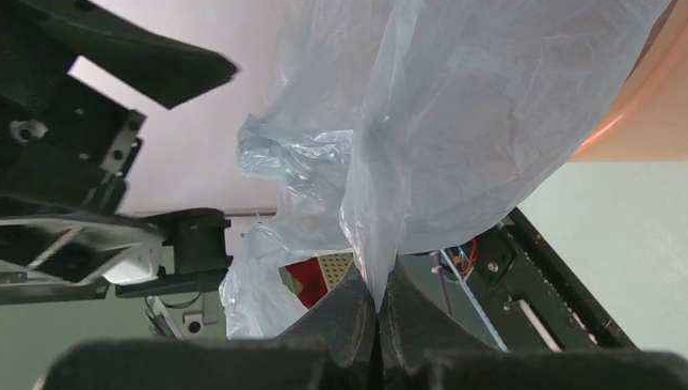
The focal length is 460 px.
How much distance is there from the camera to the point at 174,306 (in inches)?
35.96

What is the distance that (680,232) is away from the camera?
38.3 cm

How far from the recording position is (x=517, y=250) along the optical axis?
22.03 inches

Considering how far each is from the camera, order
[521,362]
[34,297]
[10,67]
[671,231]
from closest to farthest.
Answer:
1. [521,362]
2. [10,67]
3. [671,231]
4. [34,297]

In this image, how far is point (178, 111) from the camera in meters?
0.753

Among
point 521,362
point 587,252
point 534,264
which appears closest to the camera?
point 521,362

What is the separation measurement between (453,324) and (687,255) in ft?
1.340

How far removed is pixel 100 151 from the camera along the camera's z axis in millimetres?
264

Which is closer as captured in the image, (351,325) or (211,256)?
(351,325)

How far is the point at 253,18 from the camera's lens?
691 millimetres

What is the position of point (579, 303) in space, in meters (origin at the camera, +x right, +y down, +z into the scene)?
(0.259, 0.120, 0.483)

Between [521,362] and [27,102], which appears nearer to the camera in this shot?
[521,362]

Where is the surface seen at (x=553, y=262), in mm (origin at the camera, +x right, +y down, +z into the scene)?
(245, 79, 518)

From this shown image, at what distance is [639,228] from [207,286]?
473mm

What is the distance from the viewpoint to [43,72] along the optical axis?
240 millimetres

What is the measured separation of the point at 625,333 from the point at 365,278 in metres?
0.440

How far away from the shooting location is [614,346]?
44.3 centimetres

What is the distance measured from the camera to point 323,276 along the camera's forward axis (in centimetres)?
94.9

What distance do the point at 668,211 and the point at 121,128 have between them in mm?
441

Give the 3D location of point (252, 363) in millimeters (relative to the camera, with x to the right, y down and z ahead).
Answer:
(-6, 12, 33)

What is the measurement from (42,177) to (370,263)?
190 millimetres

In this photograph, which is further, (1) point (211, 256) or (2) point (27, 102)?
(1) point (211, 256)

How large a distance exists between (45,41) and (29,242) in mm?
100
